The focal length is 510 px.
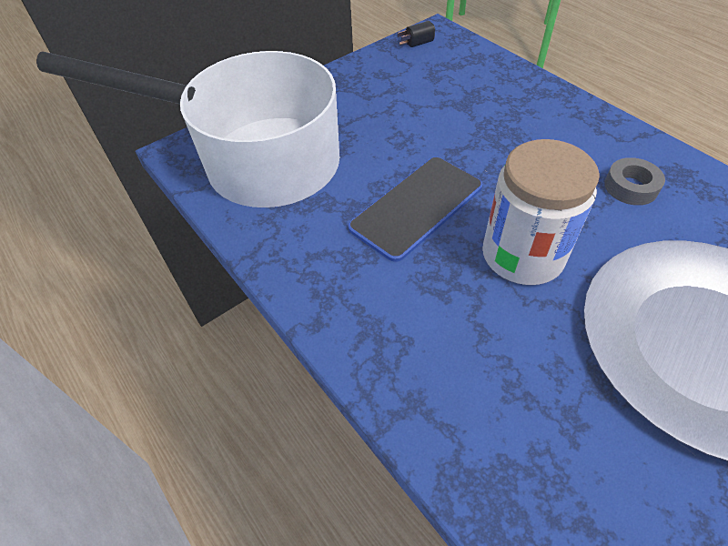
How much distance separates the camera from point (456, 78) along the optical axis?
2.406 ft

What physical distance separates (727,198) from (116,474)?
959 mm

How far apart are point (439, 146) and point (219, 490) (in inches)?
35.20

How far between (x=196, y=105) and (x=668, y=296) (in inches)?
21.35

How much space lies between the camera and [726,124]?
5.964 ft

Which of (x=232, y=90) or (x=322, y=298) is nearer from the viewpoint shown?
(x=322, y=298)

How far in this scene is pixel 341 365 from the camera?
465 mm

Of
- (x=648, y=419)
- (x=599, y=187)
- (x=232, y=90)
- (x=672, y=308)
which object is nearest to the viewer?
(x=648, y=419)

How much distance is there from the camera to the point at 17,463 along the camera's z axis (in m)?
0.526

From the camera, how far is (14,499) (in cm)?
47.2

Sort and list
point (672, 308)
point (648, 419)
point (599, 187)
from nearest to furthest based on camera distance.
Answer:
point (648, 419), point (672, 308), point (599, 187)

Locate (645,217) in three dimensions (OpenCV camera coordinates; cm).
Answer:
(30.7, -6.0, 56.0)

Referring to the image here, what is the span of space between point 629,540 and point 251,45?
0.943 metres

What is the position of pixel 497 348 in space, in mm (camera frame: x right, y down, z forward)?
(122, 69, 470)

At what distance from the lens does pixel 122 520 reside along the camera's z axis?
2.415 ft

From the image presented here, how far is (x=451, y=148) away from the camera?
64.1 centimetres

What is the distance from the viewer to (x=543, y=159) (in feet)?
1.460

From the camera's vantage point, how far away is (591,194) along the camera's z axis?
1.405ft

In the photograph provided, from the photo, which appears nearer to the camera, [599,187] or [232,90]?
[599,187]

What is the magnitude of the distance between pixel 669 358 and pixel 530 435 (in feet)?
0.487

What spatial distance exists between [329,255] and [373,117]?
0.787 feet

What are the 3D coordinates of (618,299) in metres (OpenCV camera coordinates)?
(0.240, 0.025, 0.485)
